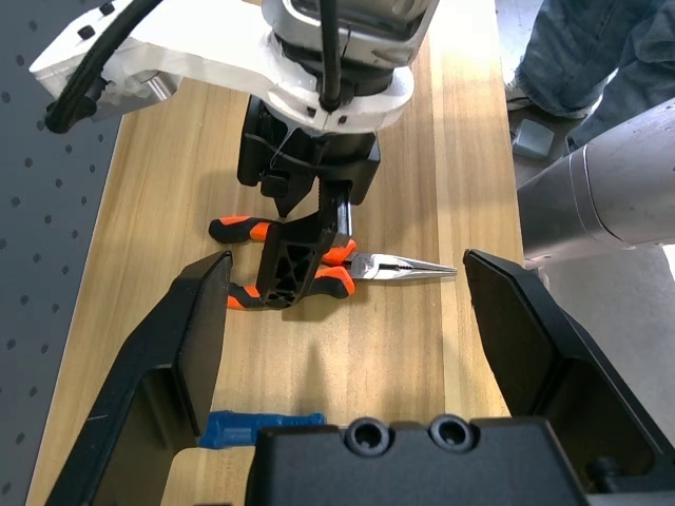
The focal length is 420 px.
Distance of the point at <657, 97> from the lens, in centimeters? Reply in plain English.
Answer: Relative to the camera, the point at <657, 97> sits at a depth of 55 cm.
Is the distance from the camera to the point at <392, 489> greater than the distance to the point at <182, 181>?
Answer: no
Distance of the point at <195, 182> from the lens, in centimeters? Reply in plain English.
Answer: The image puts the point at <195, 182> at a depth of 30 cm.
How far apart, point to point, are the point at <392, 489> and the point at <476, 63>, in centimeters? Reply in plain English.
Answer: Measured in 3D, the distance from the point at <392, 489> to the point at <476, 63> is 33 cm.
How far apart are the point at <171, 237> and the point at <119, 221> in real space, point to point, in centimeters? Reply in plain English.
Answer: The distance from the point at <171, 237> to the point at <119, 221> is 4 cm.
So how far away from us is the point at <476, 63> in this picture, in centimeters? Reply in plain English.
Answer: Relative to the camera, the point at <476, 63> sits at a depth of 31 cm.
